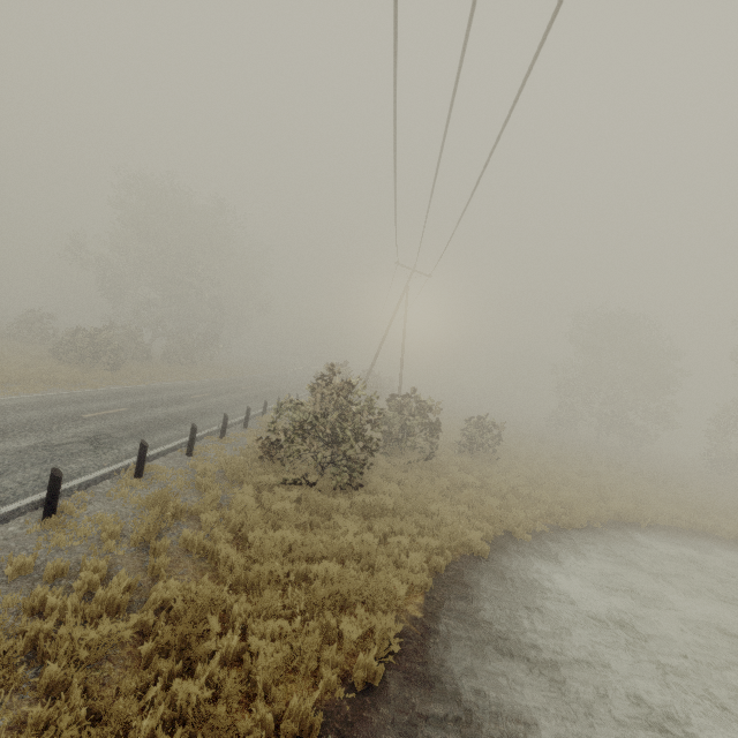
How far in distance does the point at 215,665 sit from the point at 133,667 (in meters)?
1.00

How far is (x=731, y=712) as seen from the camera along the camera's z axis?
6242 millimetres

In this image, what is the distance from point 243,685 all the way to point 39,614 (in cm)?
294

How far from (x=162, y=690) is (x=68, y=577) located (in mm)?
2654

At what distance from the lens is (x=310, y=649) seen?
16.5 ft

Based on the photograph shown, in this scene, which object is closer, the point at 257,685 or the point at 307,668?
the point at 257,685

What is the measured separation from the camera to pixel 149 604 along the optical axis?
18.1ft

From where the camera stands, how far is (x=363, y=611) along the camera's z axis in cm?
602

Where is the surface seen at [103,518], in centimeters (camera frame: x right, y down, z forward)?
(-532, 299, 739)

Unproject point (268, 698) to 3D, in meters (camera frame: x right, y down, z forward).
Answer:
(-1.25, 4.07, 4.56)

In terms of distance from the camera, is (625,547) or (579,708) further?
(625,547)

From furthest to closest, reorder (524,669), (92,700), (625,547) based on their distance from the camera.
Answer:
(625,547) > (524,669) > (92,700)

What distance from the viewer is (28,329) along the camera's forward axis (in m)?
29.9

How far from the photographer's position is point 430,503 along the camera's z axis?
11.4 metres

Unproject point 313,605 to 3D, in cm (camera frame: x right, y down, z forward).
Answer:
(-91, 385, 600)

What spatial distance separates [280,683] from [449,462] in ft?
43.4

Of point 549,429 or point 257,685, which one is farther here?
point 549,429

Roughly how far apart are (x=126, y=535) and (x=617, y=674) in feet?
30.7

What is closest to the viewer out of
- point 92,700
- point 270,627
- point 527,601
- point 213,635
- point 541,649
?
point 92,700

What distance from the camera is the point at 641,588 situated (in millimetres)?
9938

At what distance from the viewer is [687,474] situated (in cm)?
2953
